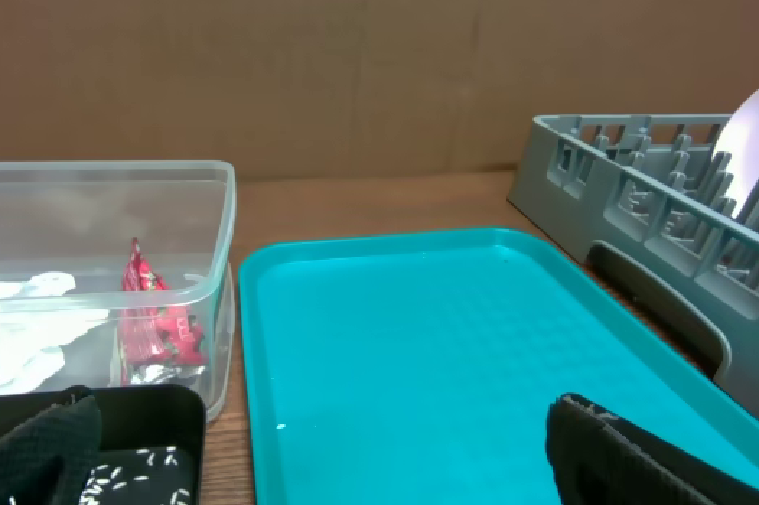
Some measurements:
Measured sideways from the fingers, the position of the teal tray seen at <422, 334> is 2.9 inches to the right.
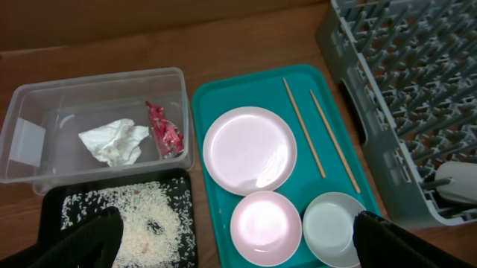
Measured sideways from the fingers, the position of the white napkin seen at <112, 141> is 9.4 inches to the left.
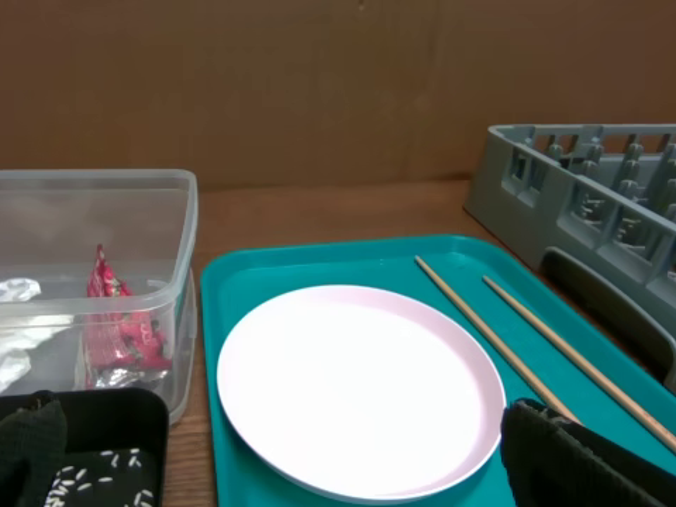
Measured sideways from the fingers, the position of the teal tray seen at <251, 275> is 1.3 inches to the left.
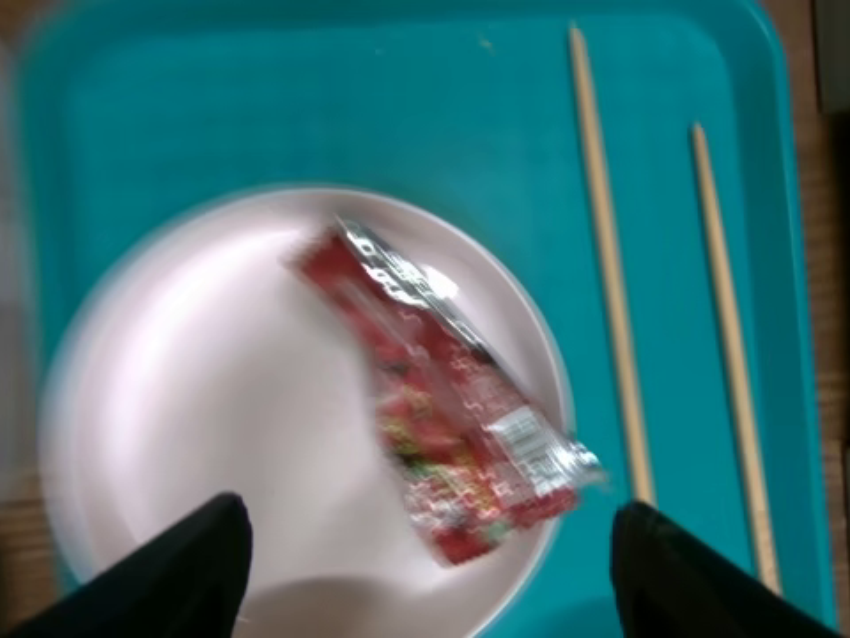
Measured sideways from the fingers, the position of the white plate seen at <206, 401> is 3.5 inches to the left.
